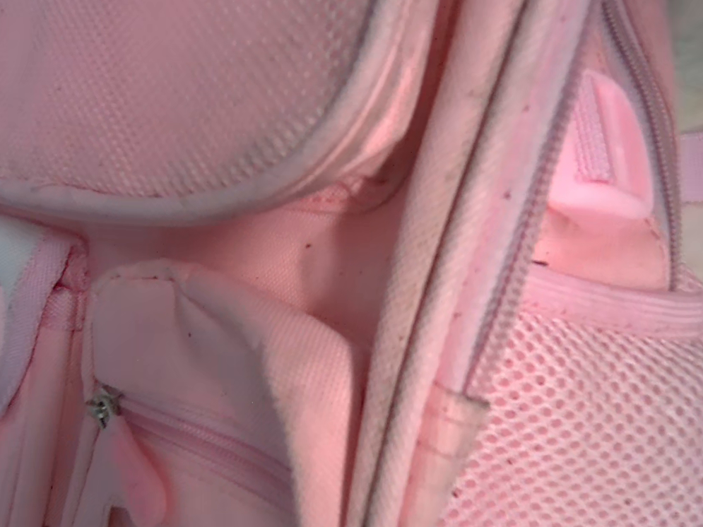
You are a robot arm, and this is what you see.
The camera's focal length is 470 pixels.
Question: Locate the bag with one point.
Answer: (132, 64)

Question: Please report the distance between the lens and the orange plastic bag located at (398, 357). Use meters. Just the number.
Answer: can't see any orange plastic bag

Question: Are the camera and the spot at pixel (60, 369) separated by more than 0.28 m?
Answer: no

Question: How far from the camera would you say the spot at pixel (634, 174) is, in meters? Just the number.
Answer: 0.112

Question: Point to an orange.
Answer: orange not visible

